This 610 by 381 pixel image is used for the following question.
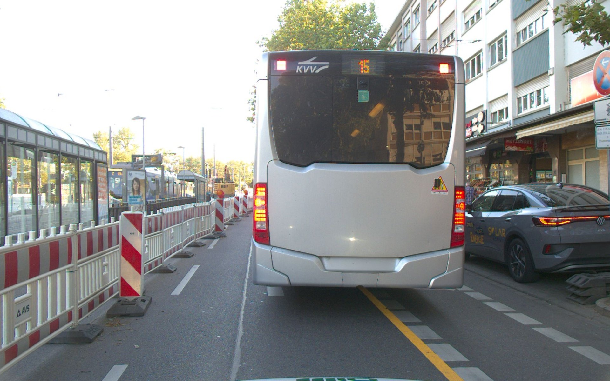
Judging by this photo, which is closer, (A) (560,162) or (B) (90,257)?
(B) (90,257)

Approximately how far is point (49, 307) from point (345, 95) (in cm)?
363

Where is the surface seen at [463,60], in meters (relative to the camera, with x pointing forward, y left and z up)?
(5.94, -1.78, 1.40)

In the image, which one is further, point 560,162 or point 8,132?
point 560,162

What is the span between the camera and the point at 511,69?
22.6 m

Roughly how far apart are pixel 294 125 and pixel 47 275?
290 centimetres

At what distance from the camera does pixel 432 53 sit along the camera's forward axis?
601cm

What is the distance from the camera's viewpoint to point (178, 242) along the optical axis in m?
11.1

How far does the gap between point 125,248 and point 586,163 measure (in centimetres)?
1670

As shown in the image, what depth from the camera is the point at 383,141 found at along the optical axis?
5.82 m

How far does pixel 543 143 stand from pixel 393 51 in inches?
658

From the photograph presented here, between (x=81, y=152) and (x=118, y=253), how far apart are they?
7.88 metres

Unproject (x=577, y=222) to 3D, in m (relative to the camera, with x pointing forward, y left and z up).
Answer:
(7.91, -4.12, -0.52)

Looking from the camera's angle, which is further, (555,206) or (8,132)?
(8,132)

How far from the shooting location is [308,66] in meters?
5.88

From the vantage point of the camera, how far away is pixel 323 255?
229 inches

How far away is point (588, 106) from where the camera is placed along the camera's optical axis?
13933 mm

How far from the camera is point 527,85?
21.6 metres

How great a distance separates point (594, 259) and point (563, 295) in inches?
30.9

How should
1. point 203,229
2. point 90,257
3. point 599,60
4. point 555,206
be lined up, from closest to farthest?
point 90,257
point 599,60
point 555,206
point 203,229

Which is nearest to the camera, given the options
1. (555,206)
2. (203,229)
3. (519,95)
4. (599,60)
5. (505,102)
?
(599,60)

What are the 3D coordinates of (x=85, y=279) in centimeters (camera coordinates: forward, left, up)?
(553, 242, -94)

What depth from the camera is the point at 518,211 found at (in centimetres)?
893
